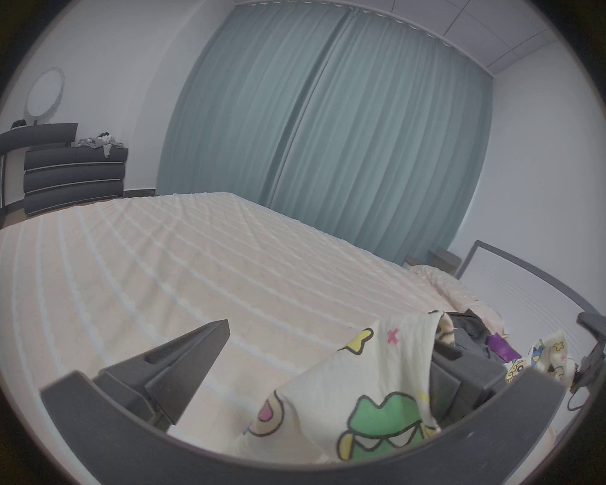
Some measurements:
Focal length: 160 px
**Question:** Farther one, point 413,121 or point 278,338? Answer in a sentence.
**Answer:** Between point 413,121 and point 278,338, the one lying at greater depth is point 413,121.

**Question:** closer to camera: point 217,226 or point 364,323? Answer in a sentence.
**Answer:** Of point 217,226 and point 364,323, the shallower in depth is point 364,323.

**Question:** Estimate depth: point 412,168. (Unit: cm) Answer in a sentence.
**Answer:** Measured from the camera, point 412,168 is 113.6cm away.

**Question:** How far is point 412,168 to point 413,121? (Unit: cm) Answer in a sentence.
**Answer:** Point 412,168 and point 413,121 sit about 43.2cm from each other.

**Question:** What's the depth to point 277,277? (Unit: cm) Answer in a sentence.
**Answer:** In camera coordinates, point 277,277 has a depth of 42.8cm.

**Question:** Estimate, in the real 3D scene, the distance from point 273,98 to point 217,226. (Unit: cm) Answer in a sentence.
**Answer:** The distance separating point 273,98 and point 217,226 is roughly 134.6cm.

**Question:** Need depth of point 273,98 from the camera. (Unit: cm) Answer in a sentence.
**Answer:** The scene depth at point 273,98 is 115.0cm.

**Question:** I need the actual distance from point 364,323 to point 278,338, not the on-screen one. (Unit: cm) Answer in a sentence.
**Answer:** Measured in 3D, the distance from point 364,323 to point 278,338 is 23.1cm.

